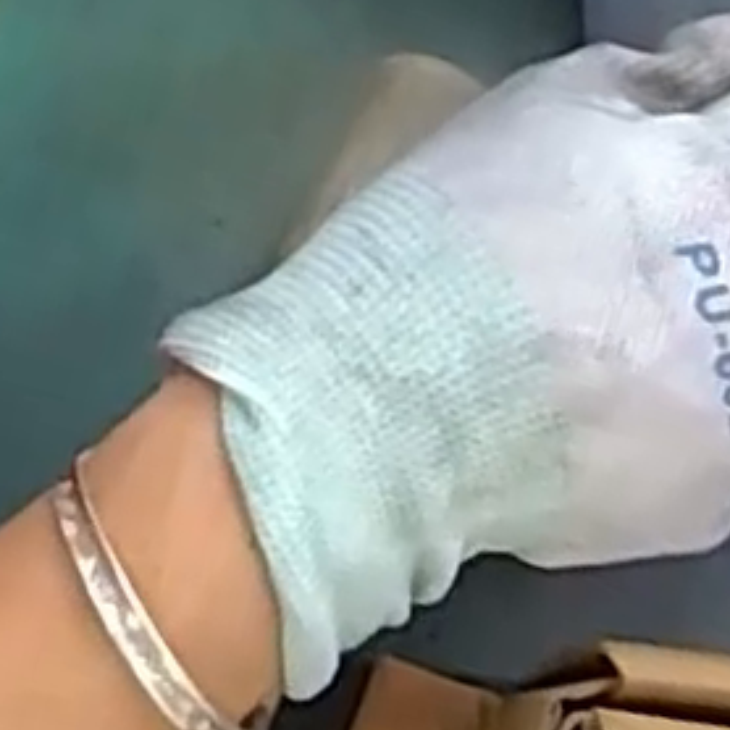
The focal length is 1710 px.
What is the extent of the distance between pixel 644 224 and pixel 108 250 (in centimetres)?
14.9

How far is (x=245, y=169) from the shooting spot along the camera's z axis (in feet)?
1.26

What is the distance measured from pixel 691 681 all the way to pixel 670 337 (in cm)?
5.5

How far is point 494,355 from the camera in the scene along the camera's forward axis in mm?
265

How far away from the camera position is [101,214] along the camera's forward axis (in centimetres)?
37.6

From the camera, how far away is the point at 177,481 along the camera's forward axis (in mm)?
260

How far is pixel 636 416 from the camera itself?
27.2 centimetres

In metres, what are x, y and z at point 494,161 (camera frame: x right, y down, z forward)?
(0.021, -0.032, 0.269)

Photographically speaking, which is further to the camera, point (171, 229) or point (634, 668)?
point (171, 229)

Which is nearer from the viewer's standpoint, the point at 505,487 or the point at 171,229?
the point at 505,487

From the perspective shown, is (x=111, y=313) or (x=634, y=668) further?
(x=111, y=313)

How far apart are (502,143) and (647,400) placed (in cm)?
4.6

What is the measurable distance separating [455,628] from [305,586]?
10.9 cm

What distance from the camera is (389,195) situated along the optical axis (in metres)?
0.27

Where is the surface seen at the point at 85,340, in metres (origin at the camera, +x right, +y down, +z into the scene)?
(-0.061, -0.005, 0.371)

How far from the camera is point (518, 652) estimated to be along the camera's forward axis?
0.37 meters

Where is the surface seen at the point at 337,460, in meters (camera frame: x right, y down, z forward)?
(-0.004, 0.015, 0.264)

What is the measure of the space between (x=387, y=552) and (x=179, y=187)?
5.36 inches

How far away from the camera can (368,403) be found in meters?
0.26

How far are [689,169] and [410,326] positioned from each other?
49 millimetres

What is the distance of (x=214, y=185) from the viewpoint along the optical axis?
0.38 metres
